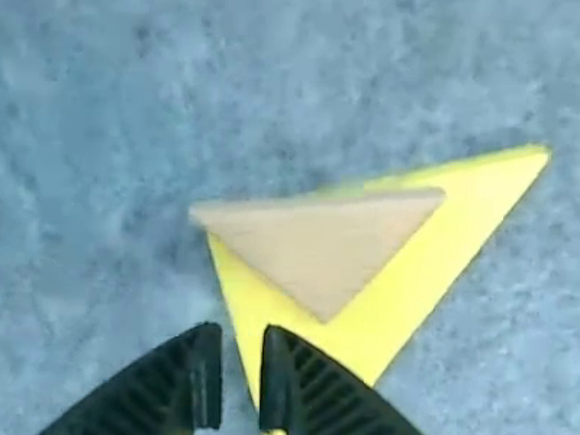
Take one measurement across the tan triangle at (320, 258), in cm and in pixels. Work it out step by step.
Actual size ≈ 2.8 cm
Edge pixels: (316, 194), (325, 322)
Size in pixels = √((325 − 316)² + (322 − 194)²) = 128 px
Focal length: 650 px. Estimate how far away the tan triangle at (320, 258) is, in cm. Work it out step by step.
Distance = focal length × actual size / size in pixels = 650 × 2.8 / 128 = 14.2 cm
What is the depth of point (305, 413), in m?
0.101
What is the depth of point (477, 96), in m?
0.129
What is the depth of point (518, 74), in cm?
12.7
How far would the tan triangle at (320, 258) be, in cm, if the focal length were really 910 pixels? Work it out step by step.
Distance = focal length × actual size / size in pixels = 910 × 2.8 / 128 = 19.9 cm
